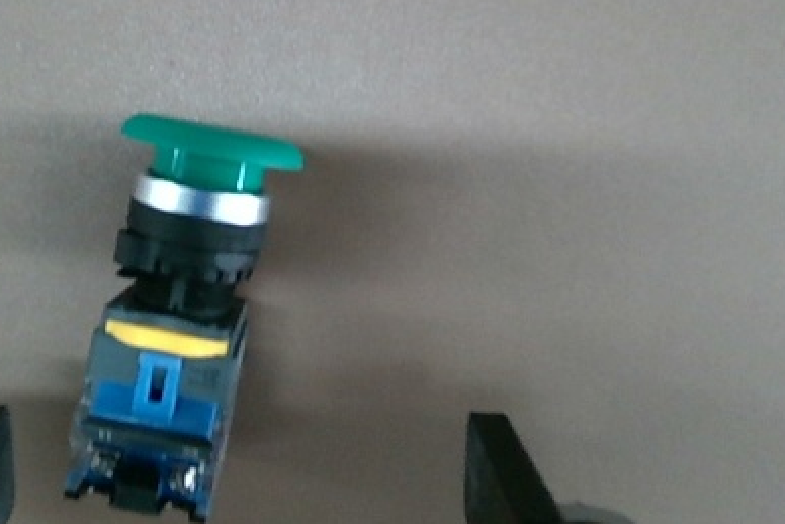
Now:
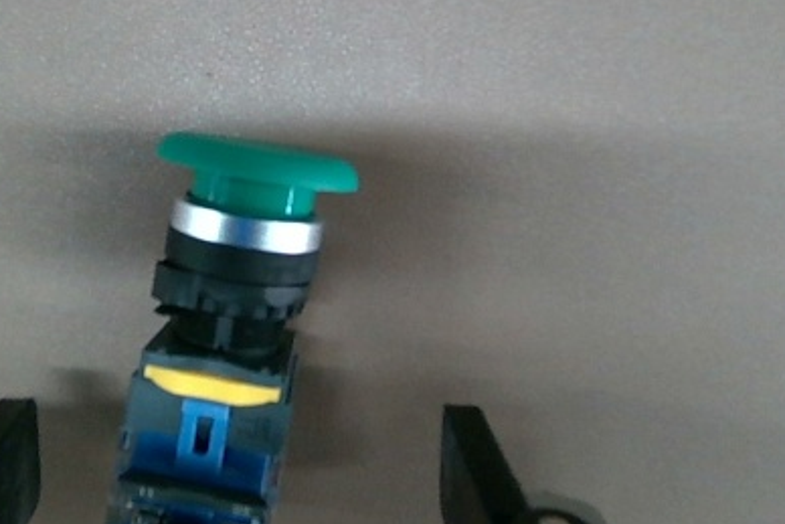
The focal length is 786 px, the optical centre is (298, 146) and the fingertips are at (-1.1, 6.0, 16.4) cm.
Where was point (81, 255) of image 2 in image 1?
[51, 231]
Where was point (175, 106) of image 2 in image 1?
[139, 91]
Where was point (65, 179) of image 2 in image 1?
[37, 157]
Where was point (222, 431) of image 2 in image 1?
[175, 380]
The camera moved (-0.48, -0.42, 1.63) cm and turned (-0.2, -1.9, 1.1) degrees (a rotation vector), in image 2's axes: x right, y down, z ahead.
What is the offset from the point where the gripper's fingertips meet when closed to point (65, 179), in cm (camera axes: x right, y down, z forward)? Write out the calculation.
In image 1: (37, 157)
Lens distortion: small
Without the rotation = (37, 157) rotated by (0.2, 1.9, -1.1) degrees = (66, 159)
Disparity in y = 159 - 179 = -20 px
Pixels from centre = 159 - 146 = 13 px
Depth = (focal length * move down - pixels from centre * move ahead) / disparity = (786 * (-0.42) - 13 * 1.63) / (-20) = (-330.12 - 21.19) / (-20) = -351.31 / (-20) = 17.6 cm
Right of the camera = (x - centre x) * depth / focal length = (65 - 298) * 17.6 / 786 = -5.2 cm
Down from the camera = (y - centre y) * depth / focal length = (179 - 146) * 17.6 / 786 = 0.7 cm
Offset = (right, down, depth) - fingertips = (-5.2, 0.7, 17.6) - (-1.1, 6.0, 16.4) = (-4.1, -5.3, 1.2) cm
Would the fingertips close on that exact spot? no
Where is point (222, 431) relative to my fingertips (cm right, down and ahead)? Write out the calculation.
In image 1: (175, 380)
Lens distortion: small
Without the rotation = (175, 380) rotated by (0.2, 1.9, -1.1) degrees = (206, 378)
Disparity in y = 378 - 431 = -53 px
Pixels from centre = 378 - 146 = 232 px
Depth = (focal length * move down - pixels from centre * move ahead) / disparity = (786 * (-0.42) - 232 * 1.63) / (-53) = (-330.12 - 378.16) / (-53) = -708.28 / (-53) = 13.4 cm
Right of the camera = (x - centre x) * depth / focal length = (222 - 298) * 13.4 / 786 = -1.3 cm
Down from the camera = (y - centre y) * depth / focal length = (431 - 146) * 13.4 / 786 = 4.9 cm
Offset = (right, down, depth) - fingertips = (-1.3, 4.9, 13.4) - (-1.1, 6.0, 16.4) = (-0.2, -1.1, -3.0) cm
Would the fingertips close on that exact spot? maybe
